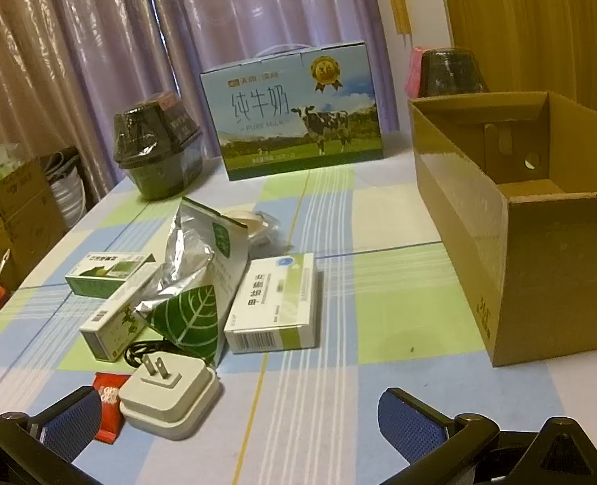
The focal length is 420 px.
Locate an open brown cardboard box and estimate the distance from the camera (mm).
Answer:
(547,214), 221 mm

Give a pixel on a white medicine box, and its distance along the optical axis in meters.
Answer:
[275, 303], 0.360 meters

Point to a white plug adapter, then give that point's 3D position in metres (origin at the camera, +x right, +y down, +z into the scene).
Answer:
(169, 396), at (-0.088, 0.107, 0.270)

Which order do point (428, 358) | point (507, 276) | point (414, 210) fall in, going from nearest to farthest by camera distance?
point (507, 276) < point (428, 358) < point (414, 210)

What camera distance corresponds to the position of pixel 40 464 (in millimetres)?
58

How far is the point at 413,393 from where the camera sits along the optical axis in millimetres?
274

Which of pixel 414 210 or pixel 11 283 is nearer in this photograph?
pixel 414 210

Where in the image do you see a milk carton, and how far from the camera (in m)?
(292, 110), 0.668 m

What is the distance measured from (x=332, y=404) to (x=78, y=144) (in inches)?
68.59

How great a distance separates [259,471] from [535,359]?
21.4cm

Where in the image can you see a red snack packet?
(106, 402)

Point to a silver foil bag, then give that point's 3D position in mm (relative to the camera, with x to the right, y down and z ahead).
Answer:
(194, 280), at (-86, 31, 343)

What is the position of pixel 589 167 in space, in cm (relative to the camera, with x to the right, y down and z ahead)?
(35.3, -9.9, 41.7)

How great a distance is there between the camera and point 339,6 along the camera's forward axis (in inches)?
54.60

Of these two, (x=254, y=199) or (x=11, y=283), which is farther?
(x=11, y=283)

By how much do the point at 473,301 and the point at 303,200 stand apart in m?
0.329

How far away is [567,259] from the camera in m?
0.232

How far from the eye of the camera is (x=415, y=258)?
16.95 inches

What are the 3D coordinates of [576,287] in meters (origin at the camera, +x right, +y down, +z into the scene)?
(0.189, 0.023, 0.240)

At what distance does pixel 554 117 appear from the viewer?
476mm

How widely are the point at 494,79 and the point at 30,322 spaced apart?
926mm

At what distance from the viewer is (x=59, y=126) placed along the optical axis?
64.38 inches

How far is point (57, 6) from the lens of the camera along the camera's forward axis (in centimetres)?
137.4
